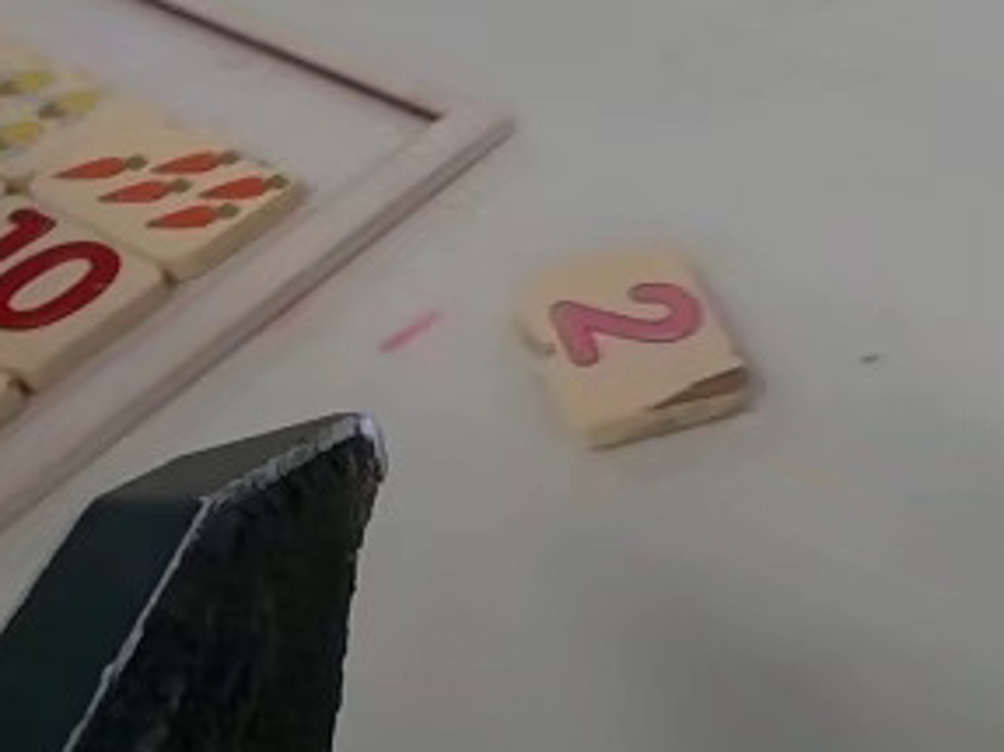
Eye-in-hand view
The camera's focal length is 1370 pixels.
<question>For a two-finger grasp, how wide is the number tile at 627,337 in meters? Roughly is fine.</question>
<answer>0.03</answer>
